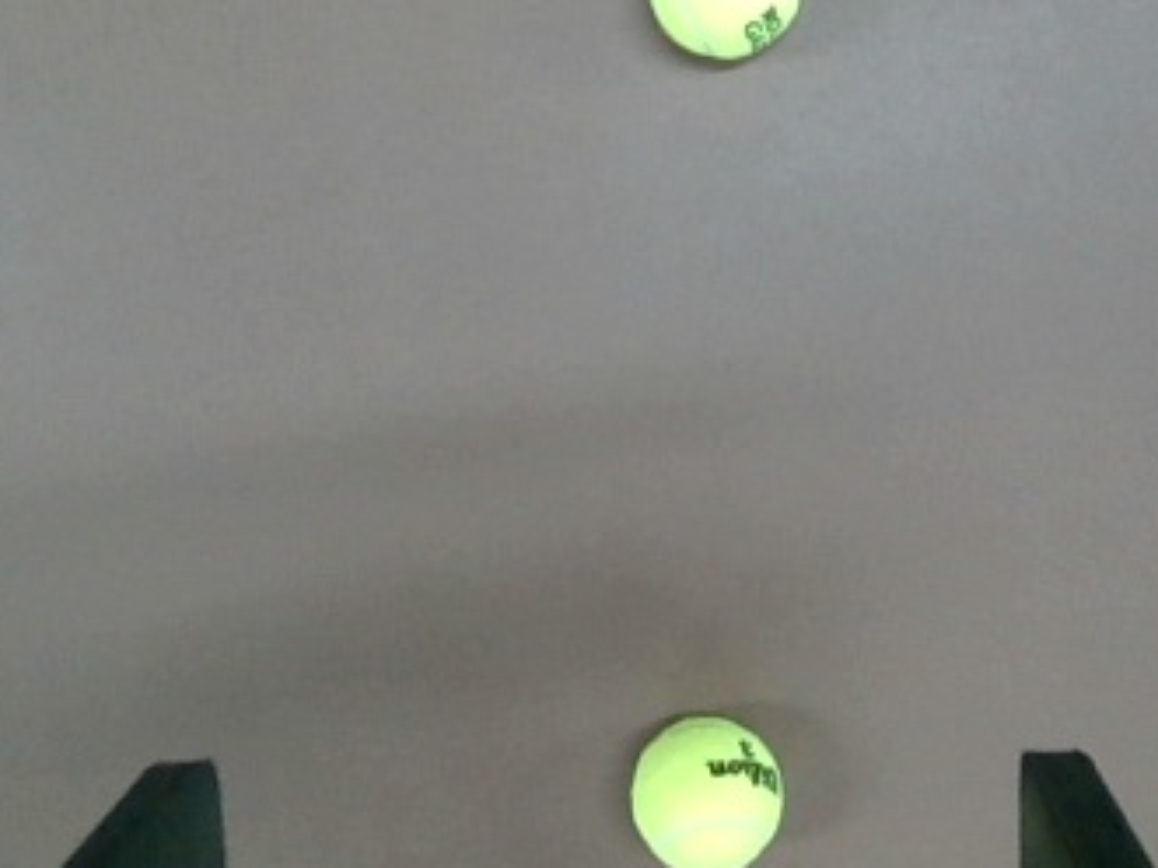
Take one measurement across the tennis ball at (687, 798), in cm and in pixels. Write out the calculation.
Actual span ≈ 6.4 cm
Endpoints: (634, 798), (781, 798)
Apparent span = 781 - 634 = 147 px
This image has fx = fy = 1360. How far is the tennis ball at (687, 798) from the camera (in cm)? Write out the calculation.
Distance from the camera = focal length × actual span / apparent span = 1360 × 6.4 / 147 = 59.2 cm
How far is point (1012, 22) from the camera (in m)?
0.622
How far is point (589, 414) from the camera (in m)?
0.633
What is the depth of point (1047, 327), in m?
0.628
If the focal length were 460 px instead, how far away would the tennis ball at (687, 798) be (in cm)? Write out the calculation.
Distance from the camera = focal length × actual span / apparent span = 460 × 6.4 / 147 = 20.0 cm
